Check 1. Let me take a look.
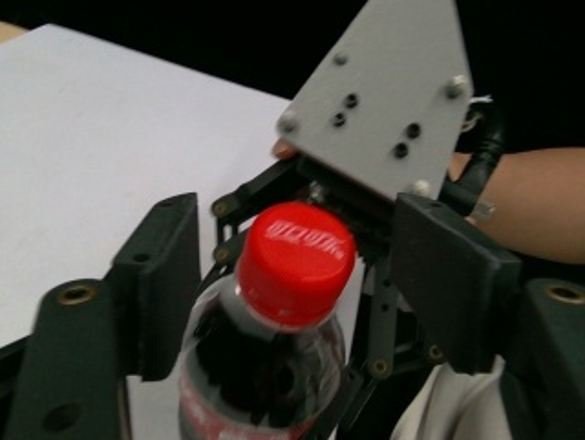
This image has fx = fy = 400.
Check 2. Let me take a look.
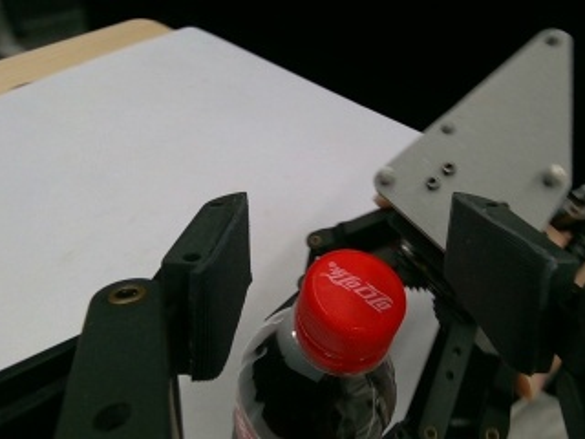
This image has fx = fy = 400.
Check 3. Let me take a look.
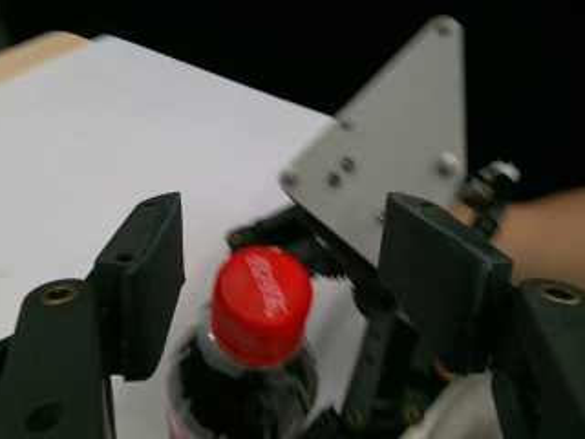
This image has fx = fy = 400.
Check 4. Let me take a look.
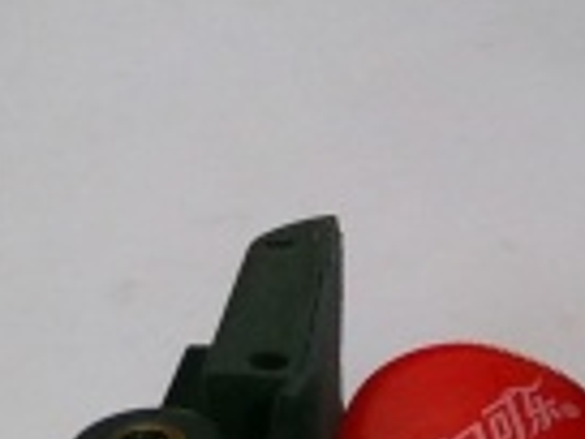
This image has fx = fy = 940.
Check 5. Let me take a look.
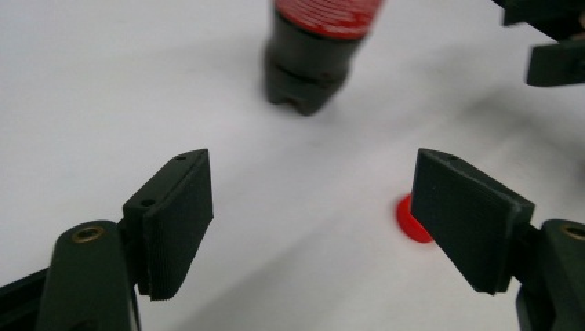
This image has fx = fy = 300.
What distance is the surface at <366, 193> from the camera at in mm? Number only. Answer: 192
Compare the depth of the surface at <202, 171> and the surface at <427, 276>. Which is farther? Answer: surface at <427, 276>
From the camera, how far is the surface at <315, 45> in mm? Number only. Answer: 169
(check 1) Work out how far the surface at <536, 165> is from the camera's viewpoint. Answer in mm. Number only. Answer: 328
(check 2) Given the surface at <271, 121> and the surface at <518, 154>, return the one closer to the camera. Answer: surface at <518, 154>
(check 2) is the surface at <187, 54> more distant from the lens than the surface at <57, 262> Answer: yes
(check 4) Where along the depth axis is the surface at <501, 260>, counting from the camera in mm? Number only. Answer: 372
